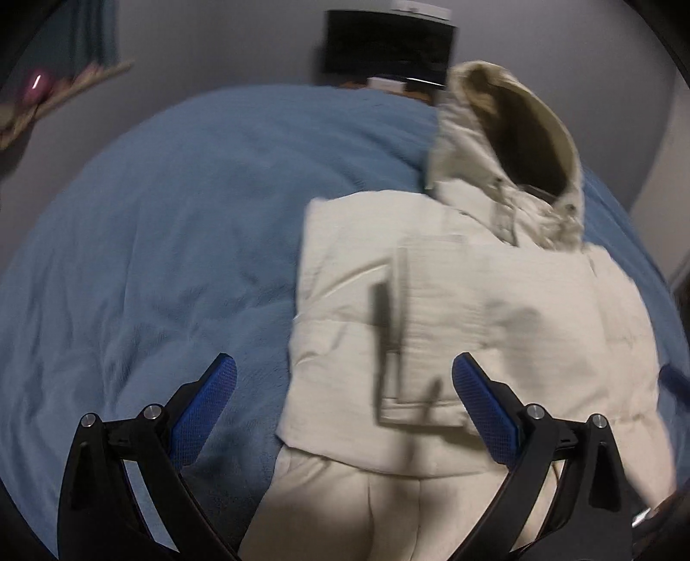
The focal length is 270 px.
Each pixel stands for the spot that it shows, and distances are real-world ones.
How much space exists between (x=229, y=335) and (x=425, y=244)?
6.49 inches

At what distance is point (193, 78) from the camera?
124.0cm

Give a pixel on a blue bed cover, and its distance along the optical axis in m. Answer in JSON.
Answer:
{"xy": [172, 224], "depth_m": 0.271}

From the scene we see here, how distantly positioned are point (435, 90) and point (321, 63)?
687 millimetres

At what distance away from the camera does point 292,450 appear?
138mm

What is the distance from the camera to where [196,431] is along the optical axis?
68 millimetres

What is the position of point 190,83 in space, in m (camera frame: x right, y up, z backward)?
(-1.100, 1.428, -1.244)

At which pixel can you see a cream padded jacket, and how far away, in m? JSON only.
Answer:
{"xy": [496, 310], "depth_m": 0.138}

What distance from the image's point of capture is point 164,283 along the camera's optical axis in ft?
0.736

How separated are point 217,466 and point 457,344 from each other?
0.172m

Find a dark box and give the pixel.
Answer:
[387, 43]

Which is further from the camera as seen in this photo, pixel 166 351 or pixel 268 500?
pixel 166 351

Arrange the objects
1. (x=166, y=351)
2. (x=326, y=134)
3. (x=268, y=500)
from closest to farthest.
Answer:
(x=268, y=500)
(x=166, y=351)
(x=326, y=134)

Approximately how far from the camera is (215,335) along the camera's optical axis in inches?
7.91

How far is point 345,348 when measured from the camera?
7.29 inches

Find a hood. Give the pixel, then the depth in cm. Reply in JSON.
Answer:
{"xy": [517, 142], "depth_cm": 32.5}

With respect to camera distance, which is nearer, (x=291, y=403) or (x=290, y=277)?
(x=291, y=403)

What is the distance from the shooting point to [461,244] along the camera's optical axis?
0.158 m

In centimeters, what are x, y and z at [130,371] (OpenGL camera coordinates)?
(-19.0, -7.7, -17.0)

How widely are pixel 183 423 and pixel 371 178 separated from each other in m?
0.357

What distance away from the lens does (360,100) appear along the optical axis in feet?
2.034
